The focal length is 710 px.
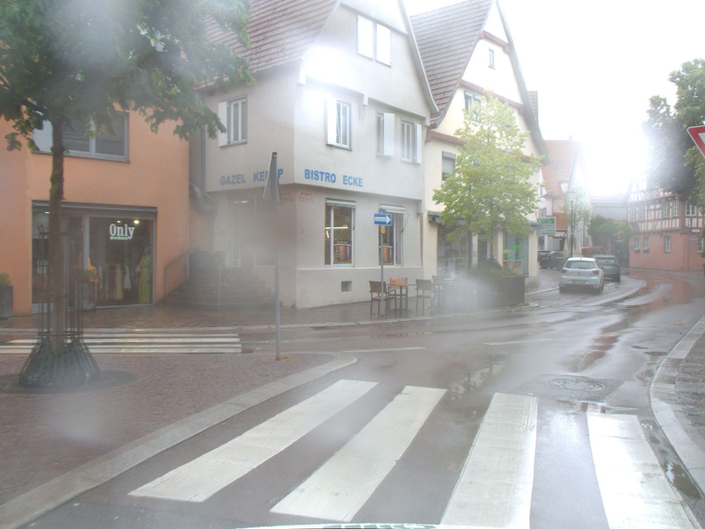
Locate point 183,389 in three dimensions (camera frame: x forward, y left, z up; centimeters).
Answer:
(807, 193, -135)

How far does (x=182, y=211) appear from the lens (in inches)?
871

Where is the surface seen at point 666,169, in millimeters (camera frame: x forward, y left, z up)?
(9257, -4052, 1164)

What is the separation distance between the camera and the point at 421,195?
2594 cm

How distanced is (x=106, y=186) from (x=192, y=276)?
382cm

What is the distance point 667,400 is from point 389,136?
16.8m

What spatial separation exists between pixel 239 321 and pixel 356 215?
7057 mm

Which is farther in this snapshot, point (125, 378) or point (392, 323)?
point (392, 323)

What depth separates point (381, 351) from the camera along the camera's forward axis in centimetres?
1206

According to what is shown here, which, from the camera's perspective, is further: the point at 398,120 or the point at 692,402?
the point at 398,120

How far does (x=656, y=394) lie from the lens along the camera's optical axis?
27.9 ft

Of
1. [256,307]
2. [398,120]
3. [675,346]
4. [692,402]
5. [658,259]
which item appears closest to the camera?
[692,402]

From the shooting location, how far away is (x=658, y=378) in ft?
30.9

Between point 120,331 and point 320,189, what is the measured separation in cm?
783

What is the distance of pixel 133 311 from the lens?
65.4 feet

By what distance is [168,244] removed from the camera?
71.5 ft

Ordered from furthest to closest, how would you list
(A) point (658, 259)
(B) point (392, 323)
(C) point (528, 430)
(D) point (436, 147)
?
(A) point (658, 259)
(D) point (436, 147)
(B) point (392, 323)
(C) point (528, 430)

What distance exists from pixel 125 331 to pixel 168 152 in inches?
299

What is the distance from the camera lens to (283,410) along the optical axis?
7270mm

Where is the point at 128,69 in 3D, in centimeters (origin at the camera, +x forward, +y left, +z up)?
(716, 227, 188)

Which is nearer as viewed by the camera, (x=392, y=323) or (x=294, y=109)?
(x=392, y=323)

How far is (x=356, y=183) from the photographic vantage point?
22531 millimetres

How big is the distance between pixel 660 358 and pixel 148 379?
8004mm
